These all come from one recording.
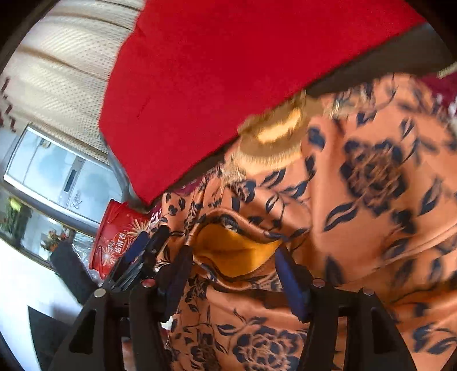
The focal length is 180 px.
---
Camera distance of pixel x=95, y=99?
~594 mm
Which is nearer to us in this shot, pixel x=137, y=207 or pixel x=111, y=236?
Pixel x=111, y=236
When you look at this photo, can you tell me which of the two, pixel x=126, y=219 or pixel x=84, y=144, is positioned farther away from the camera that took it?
Pixel x=84, y=144
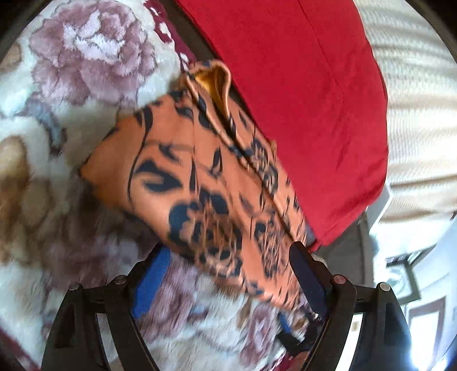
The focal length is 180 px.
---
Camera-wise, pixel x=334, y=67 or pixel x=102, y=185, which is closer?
Pixel x=102, y=185
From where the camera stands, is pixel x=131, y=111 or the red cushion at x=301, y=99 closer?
Pixel x=131, y=111
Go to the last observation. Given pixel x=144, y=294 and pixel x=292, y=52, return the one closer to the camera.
Pixel x=144, y=294
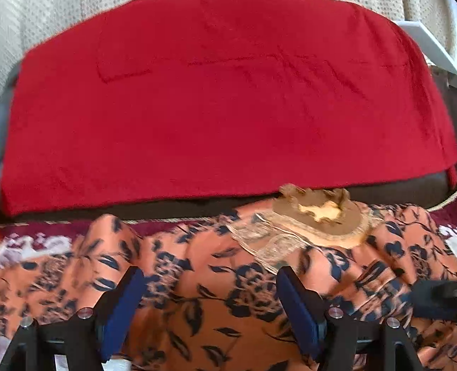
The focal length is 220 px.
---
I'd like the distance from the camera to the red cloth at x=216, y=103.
~323 mm
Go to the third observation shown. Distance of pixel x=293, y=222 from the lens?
~251 mm
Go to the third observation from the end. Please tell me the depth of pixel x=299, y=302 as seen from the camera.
~57 mm
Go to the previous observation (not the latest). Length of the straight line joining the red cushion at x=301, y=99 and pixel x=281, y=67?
~83 mm
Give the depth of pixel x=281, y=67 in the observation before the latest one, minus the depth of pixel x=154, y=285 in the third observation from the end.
210 mm
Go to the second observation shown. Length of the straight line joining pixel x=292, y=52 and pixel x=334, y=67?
~122 mm
